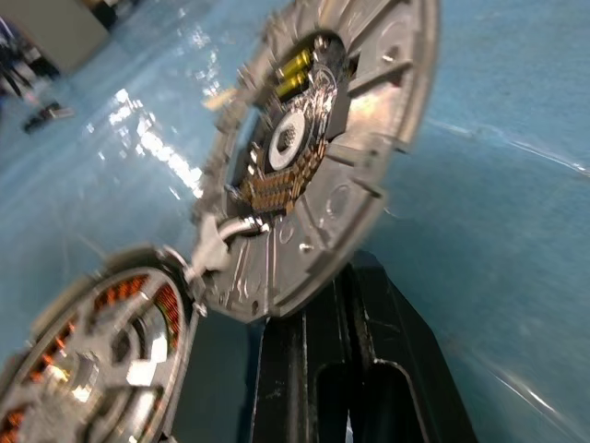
Measured point to point, the surface at x=322, y=202 and the surface at x=540, y=243 are 7.0 cm apart.
Measured point to point, the surface at x=353, y=87 and the surface at x=361, y=17 are 1.7 cm apart.
Measured point to point, the surface at x=253, y=310 and the surface at x=88, y=174 are 31.7 cm apart.
The surface at x=88, y=174 is at a depth of 32.9 cm.
In camera coordinates, the surface at x=353, y=87 has a depth of 7.2 cm.
Of the surface at x=253, y=310 and the surface at x=540, y=243, the camera is closer to the surface at x=253, y=310.
The surface at x=351, y=136 lies at roughly 6.9 cm from the camera.
